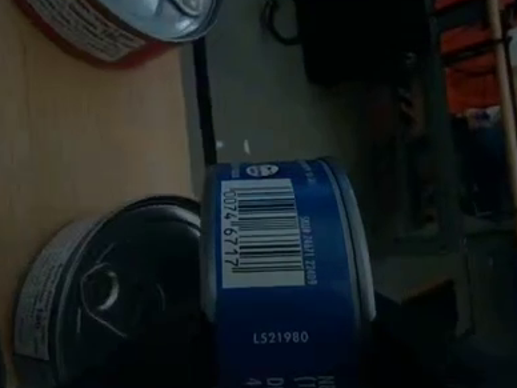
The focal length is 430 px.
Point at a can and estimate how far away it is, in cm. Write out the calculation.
Pixel: (285, 259)
Edges: (207, 313), (373, 307)
Apparent size = sqrt((373 - 207)^2 + (313 - 307)^2) = 166 px
Real size: about 3.2 cm
Distance from the camera = focal length * real size / apparent size = 430 * 3.2 / 166 = 8.3 cm
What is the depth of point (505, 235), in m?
2.638
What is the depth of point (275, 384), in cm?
8.3
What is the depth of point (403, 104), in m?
2.761
